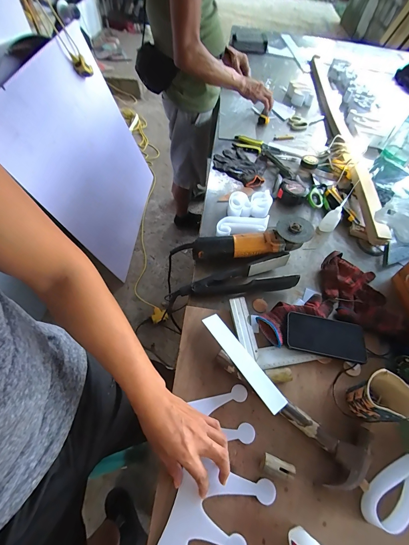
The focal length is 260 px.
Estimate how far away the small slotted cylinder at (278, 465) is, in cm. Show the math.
Opposite edges: (261, 461), (295, 476)
Physical size ≈ 5.9 cm
Size in pixels = √((295 - 261)² + (476 - 461)²) = 37 px
Depth = focal length · physical size / size in pixels = 260 · 5.9 / 37 = 41.5 cm
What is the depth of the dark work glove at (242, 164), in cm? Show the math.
Opposite edges: (214, 154), (263, 181)
Physical size ≈ 18.4 cm
Size in pixels = √((263 - 214)² + (181 - 154)²) = 56 px
Depth = focal length · physical size / size in pixels = 260 · 18.4 / 56 = 85.4 cm
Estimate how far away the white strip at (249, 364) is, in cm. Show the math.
Opposite edges: (207, 317), (281, 409)
Physical size ≈ 22.4 cm
Size in pixels = √((281 - 207)² + (409 - 317)²) = 118 px
Depth = focal length · physical size / size in pixels = 260 · 22.4 / 118 = 49.4 cm
